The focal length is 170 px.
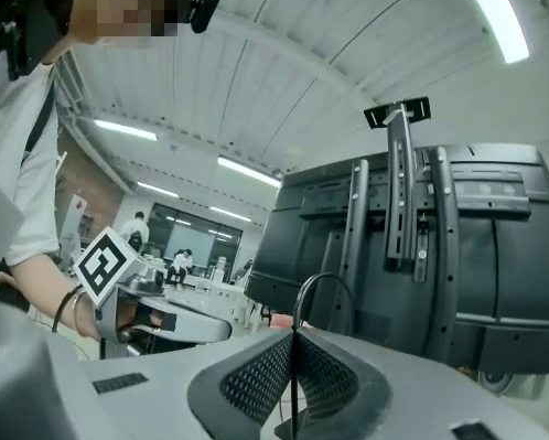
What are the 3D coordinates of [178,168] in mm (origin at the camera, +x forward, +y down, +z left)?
(3775, -1276, 2306)

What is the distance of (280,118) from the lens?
1982mm

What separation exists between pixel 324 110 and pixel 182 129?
2.235 meters

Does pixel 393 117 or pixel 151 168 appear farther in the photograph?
pixel 151 168

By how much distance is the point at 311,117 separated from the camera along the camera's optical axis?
6.022 feet

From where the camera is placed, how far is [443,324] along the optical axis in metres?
0.161

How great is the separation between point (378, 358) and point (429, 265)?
15.43 inches

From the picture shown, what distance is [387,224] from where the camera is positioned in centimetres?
35.5

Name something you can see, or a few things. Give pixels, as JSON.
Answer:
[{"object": "thin black cable", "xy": [311, 283]}]

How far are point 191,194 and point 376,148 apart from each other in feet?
14.848

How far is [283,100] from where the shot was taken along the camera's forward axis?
1.737m

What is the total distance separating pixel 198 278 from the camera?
5.222 m

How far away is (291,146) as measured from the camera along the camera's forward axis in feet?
7.835

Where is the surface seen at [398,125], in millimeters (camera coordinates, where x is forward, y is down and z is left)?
(438, -332, -394)

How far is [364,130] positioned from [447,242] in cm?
201.0

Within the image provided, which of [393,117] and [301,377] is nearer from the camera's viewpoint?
[301,377]

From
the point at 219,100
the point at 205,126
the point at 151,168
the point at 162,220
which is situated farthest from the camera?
the point at 162,220

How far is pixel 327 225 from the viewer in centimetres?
56.6
